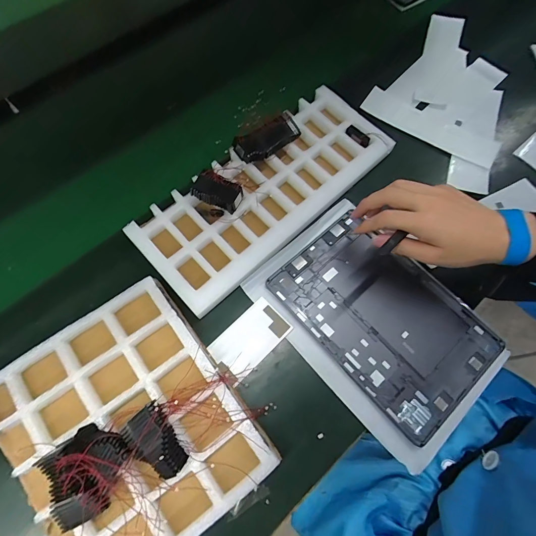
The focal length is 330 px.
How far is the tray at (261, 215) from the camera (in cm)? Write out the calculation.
Opposite edges: (162, 276), (355, 109)
True span ≈ 36.1 cm
Span in the image = √((355 − 162)² + (276 − 109)²) = 255 px
Depth = focal length × true span ÷ span in the image = 330 × 36.1 ÷ 255 = 46.7 cm
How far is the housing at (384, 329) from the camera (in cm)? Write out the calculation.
Opposite edges: (310, 242), (464, 397)
True span ≈ 27.3 cm
Span in the image = √((464 − 310)² + (397 − 242)²) = 218 px
Depth = focal length × true span ÷ span in the image = 330 × 27.3 ÷ 218 = 41.3 cm
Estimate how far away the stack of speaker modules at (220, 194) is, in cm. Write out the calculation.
Opposite edges: (195, 180), (240, 203)
True span ≈ 6.7 cm
Span in the image = √((240 − 195)² + (203 − 180)²) = 51 px
Depth = focal length × true span ÷ span in the image = 330 × 6.7 ÷ 51 = 43.4 cm
